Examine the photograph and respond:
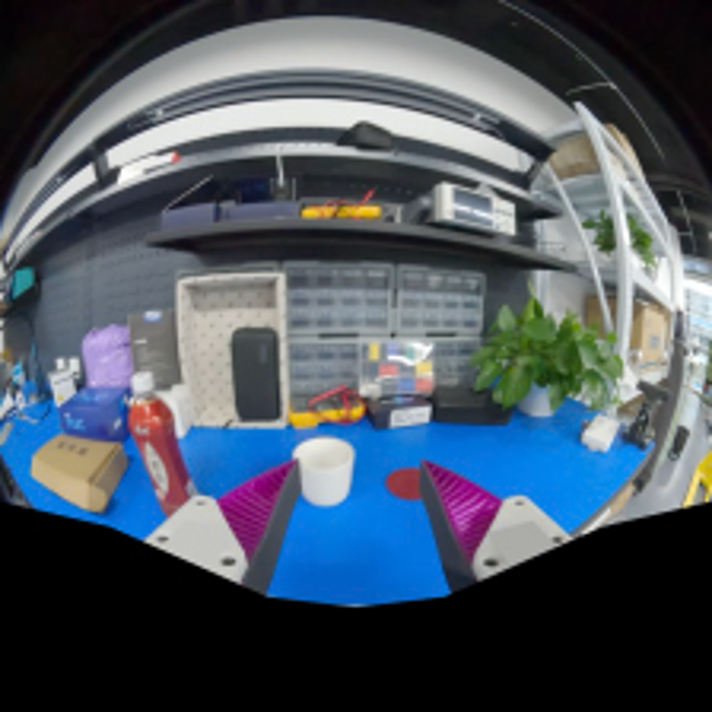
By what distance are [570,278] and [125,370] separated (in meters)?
1.682

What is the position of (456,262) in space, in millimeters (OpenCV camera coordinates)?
(337, -316, 875)

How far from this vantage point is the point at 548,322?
1.826 ft

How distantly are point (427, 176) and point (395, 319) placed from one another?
0.428 m

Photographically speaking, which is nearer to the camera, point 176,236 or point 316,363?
point 176,236

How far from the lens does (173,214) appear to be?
47.6 centimetres

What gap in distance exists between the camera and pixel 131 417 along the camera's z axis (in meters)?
0.252

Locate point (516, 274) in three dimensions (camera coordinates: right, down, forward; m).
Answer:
(0.620, -0.311, 0.926)

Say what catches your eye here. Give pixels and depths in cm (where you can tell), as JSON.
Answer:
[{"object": "shelf", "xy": [351, 230], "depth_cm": 53.2}, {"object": "white cup", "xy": [322, 472], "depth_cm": 34.4}, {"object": "blue table", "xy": [351, 548], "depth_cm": 29.4}, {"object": "brown box", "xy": [77, 472]}, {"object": "white-framed cabinet", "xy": [630, 274]}, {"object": "blue container", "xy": [96, 411]}]

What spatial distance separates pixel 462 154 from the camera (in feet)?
2.432

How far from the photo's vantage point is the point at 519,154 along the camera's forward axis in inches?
29.85

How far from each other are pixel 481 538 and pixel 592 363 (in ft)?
1.892

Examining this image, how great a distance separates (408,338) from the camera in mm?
735

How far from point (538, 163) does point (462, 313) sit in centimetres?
64.3

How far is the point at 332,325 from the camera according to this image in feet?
2.281

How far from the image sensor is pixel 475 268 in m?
0.891

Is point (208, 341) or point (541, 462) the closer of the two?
point (541, 462)
